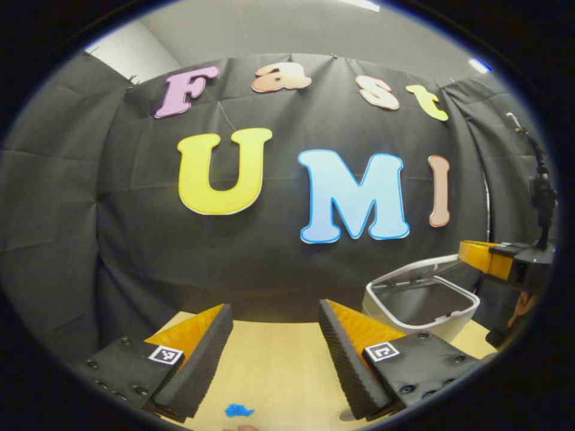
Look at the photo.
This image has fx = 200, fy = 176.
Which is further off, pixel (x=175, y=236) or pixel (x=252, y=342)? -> pixel (x=175, y=236)
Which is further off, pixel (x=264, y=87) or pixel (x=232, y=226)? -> pixel (x=264, y=87)
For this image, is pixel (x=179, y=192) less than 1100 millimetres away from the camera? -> yes
